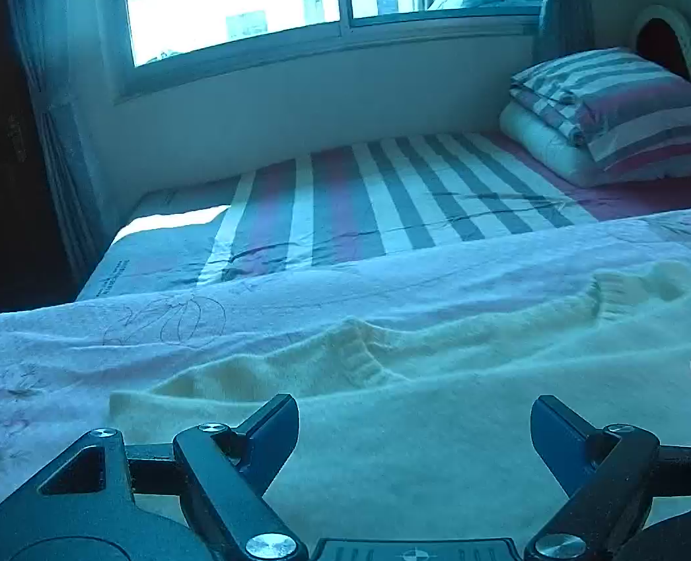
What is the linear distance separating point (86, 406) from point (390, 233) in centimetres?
88.4

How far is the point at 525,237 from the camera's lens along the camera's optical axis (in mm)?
356

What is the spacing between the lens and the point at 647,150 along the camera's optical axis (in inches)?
41.94

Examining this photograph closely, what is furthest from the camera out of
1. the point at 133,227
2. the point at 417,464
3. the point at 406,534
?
the point at 133,227

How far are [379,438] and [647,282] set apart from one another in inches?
7.60

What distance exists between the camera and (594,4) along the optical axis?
59.69 inches

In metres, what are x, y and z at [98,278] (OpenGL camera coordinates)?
(-0.621, 0.006, -1.130)

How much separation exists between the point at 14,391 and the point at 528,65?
6.232ft

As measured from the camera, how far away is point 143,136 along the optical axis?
65.97 inches

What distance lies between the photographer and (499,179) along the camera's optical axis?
1.278 m

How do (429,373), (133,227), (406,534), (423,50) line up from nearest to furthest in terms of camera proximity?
(406,534), (429,373), (133,227), (423,50)

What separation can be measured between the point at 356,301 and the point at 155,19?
5.846ft

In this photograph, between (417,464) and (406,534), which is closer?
(406,534)

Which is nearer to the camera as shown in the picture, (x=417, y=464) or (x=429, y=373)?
(x=417, y=464)

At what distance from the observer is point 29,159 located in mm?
1614

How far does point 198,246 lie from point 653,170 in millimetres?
1200

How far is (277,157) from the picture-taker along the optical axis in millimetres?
1778

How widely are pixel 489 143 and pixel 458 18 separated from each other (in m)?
0.508

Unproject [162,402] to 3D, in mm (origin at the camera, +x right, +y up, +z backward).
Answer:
(-97, -62, -243)

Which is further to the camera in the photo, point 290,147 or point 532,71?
point 290,147

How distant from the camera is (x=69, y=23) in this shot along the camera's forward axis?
4.558 feet

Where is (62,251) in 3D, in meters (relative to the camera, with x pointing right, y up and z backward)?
(-1.128, 0.115, -1.734)

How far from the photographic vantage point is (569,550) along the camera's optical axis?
0.056 meters
